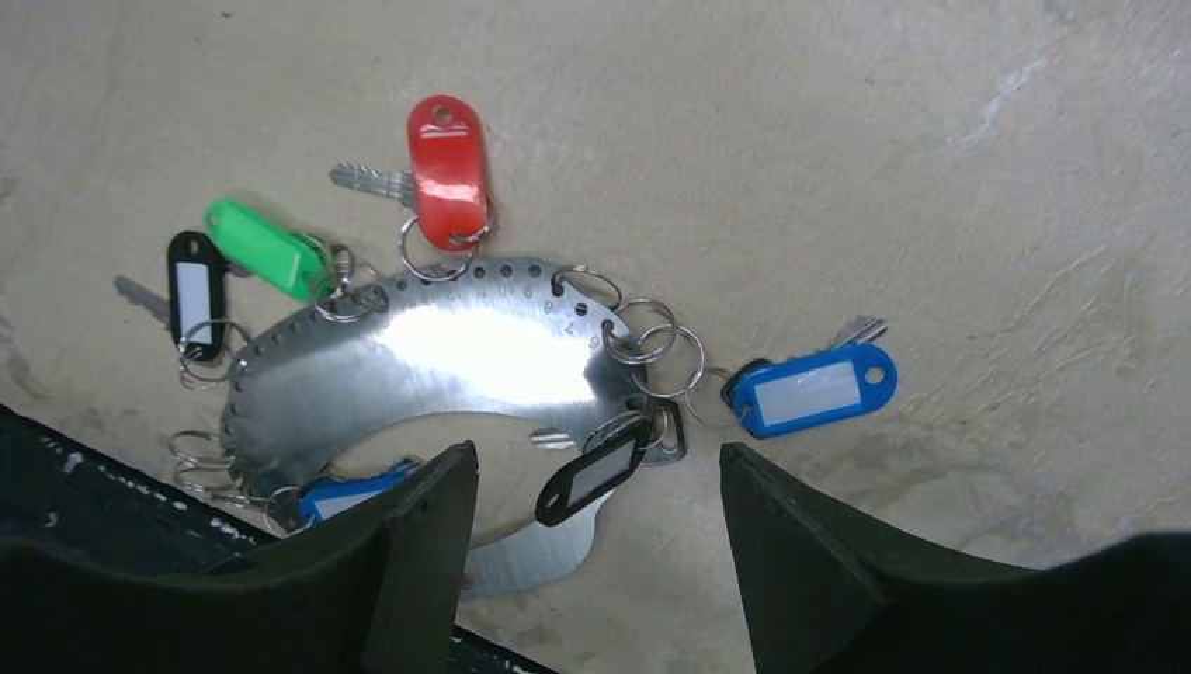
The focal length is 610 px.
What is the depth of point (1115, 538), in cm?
17.8
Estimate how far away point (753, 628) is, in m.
0.117
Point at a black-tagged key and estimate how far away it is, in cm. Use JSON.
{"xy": [191, 253], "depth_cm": 22.3}
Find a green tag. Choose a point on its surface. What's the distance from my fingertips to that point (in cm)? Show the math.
Where the fingertips would meet: at (598, 453), depth ≈ 14.8 cm
Green tag: at (283, 256), depth ≈ 20.8 cm
Forward = object depth − fingertip depth = 20.8 − 14.8 = 6.0 cm
Right of the fingertips ≈ -10.9 cm
Down from the fingertips ≈ -5.7 cm
Straight-line distance = √(forward² + right² + down²) = √(6.0² + (-10.9)² + (-5.7)²) = 13.7 cm
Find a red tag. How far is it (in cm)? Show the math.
Position in the image: (444, 122)
Edges: (441, 96), (455, 250)
Size in pixels = √((455 − 441)² + (250 − 96)²) = 155 px
Actual size ≈ 4.9 cm
Depth = focal length × actual size / size in pixels = 610 × 4.9 / 155 = 19.3 cm
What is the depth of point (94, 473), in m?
0.252
